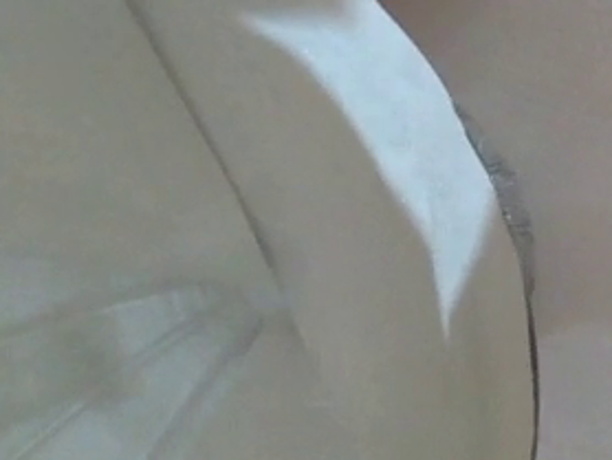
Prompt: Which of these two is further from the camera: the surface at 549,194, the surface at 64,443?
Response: surface at 549,194

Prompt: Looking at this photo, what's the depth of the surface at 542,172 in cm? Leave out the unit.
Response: 24.4

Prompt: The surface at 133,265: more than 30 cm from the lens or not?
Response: No

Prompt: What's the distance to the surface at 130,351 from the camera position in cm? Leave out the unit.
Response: 17.3

